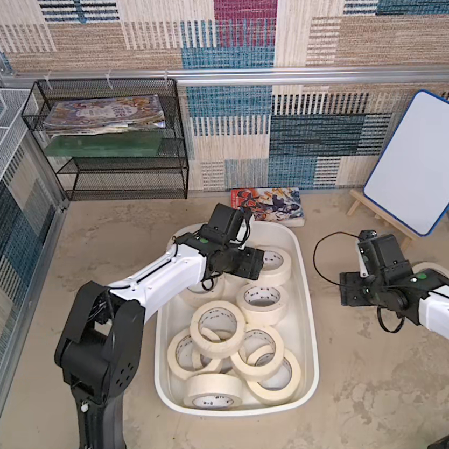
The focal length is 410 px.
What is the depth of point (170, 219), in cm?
118.0
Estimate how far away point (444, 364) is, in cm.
90.1
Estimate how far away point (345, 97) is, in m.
1.048
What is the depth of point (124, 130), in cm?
82.6
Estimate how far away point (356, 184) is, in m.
1.277
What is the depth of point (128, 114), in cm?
86.0
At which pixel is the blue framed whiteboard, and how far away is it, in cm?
(434, 144), 87.7 cm
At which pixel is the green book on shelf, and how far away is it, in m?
(134, 142), 1.041 m
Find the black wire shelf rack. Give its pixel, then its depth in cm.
(120, 134), 82.8 cm
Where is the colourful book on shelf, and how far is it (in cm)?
(133, 111), 87.8 cm
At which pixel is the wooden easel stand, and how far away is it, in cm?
(359, 198), 111.6 cm
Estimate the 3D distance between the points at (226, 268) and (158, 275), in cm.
23.9
